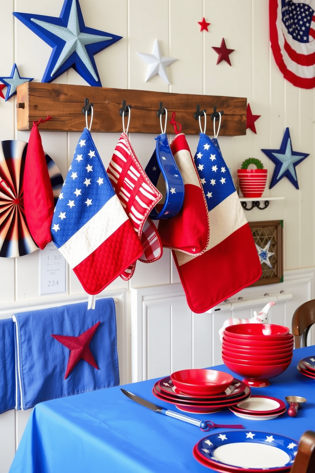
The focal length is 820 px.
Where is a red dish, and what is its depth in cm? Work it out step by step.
Location: (178, 394)
Edges: (154, 386), (243, 391)
Size in the image = sqrt((243 - 154)^2 + (391 - 386)^2) = 89 px
Actual size: about 21.6 cm
Distance from the camera = focal length * actual size / size in the image = 820 * 21.6 / 89 = 199.0 cm
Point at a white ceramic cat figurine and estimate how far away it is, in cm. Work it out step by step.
Location: (253, 320)
Edges: (218, 330), (275, 303)
Size in the image = sqrt((275 - 218)^2 + (330 - 303)^2) = 63 px
Actual size: about 17.1 cm
Distance from the camera = focal length * actual size / size in the image = 820 * 17.1 / 63 = 222.6 cm
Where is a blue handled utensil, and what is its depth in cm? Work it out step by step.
Location: (179, 416)
Edges: (120, 389), (244, 427)
Size in the image = sqrt((244 - 120)^2 + (427 - 389)^2) = 130 px
Actual size: about 29.8 cm
Distance from the camera = focal length * actual size / size in the image = 820 * 29.8 / 130 = 188.0 cm
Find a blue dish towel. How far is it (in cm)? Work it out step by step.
Location: (56, 355)
Edges: (17, 381), (115, 318)
Size in the image = sqrt((115 - 17)^2 + (381 - 318)^2) = 117 px
Actual size: about 36.6 cm
Distance from the camera = focal length * actual size / size in the image = 820 * 36.6 / 117 = 256.5 cm
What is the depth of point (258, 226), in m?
3.116
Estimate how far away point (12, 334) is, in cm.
250.7
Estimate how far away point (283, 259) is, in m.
3.203
